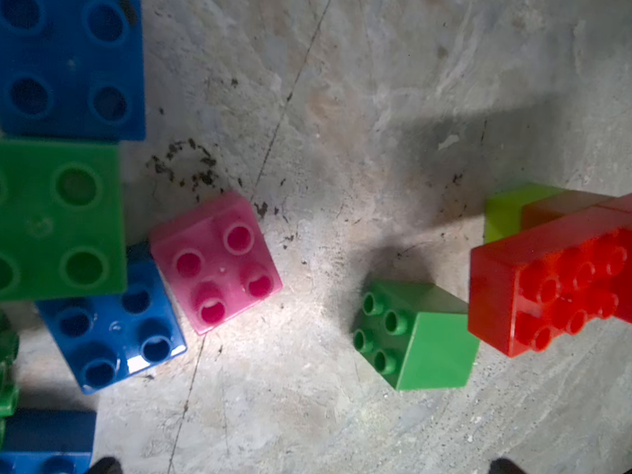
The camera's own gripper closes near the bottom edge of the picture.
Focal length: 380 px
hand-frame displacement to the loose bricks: left by 5.6 cm, then up by 2.1 cm, then forward by 3.0 cm
